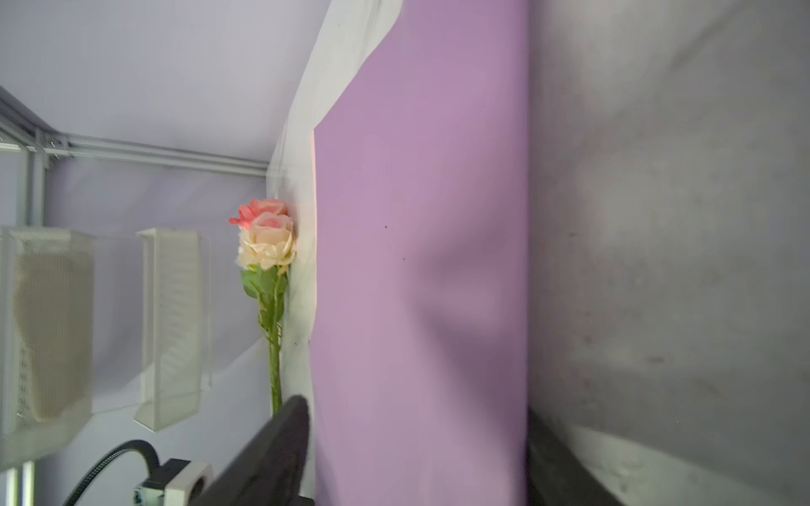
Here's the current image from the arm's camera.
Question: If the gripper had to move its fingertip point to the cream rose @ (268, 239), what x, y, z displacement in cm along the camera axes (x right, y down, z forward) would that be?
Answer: (-16.8, -5.7, 27.4)

